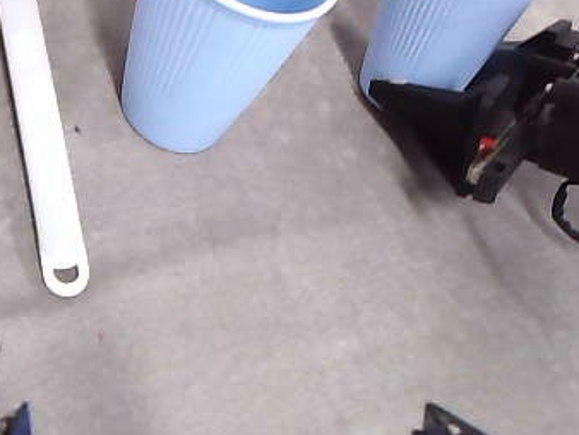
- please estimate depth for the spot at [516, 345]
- about 16.5 in
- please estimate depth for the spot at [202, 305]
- about 13.8 in
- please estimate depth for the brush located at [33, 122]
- about 13.6 in
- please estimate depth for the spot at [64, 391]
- about 11.9 in
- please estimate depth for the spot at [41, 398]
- about 11.7 in
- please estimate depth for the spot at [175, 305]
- about 13.6 in
